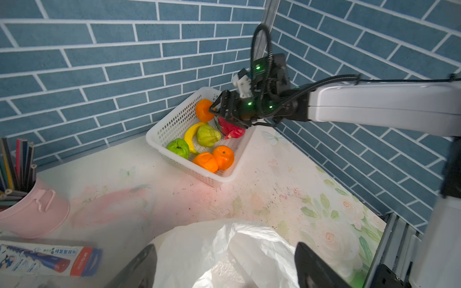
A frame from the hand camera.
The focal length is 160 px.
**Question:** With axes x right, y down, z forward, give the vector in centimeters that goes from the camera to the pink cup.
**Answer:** (-36.4, 10.7, 31.3)

